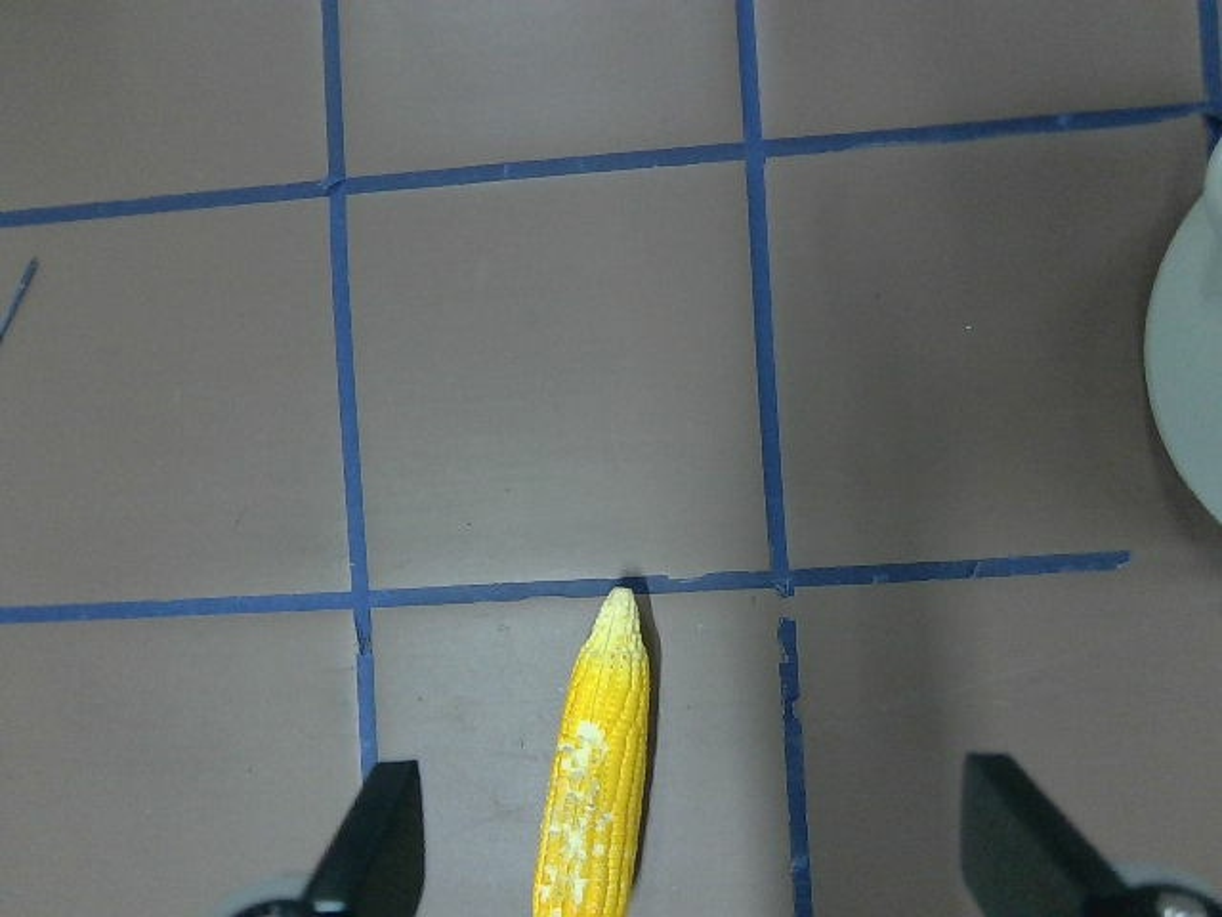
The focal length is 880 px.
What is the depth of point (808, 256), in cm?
48.7
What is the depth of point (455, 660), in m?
0.503
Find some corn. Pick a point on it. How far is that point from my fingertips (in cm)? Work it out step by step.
Where the fingertips would meet: pixel (684, 779), depth ≈ 16.0 cm
Corn: pixel (596, 793), depth ≈ 45.2 cm
Forward = object depth - fingertip depth = 45.2 - 16.0 = 29.2 cm
Right of the fingertips ≈ -2.4 cm
Down from the fingertips ≈ 11.4 cm
Straight-line distance = √(forward² + right² + down²) = √(29.2² + (-2.4)² + 11.4²) = 31.4 cm
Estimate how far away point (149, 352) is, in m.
0.519
